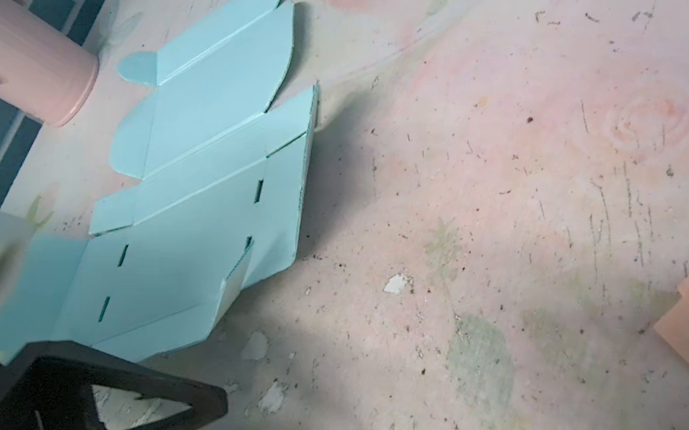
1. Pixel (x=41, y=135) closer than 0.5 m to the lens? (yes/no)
No
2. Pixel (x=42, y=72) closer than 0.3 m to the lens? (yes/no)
No
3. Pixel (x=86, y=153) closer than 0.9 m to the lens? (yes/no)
Yes
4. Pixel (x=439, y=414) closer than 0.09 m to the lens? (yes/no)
No
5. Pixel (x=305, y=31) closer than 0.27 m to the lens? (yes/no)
No
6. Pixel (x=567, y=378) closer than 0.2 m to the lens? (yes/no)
Yes
